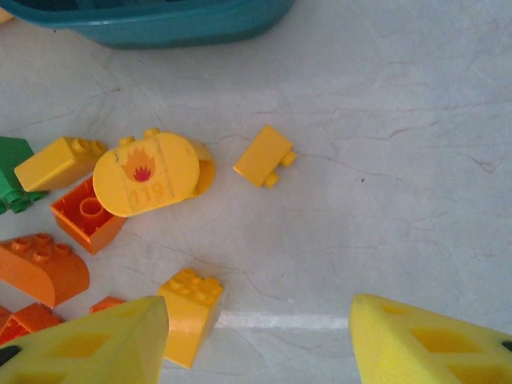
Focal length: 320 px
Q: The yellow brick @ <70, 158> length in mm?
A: 49
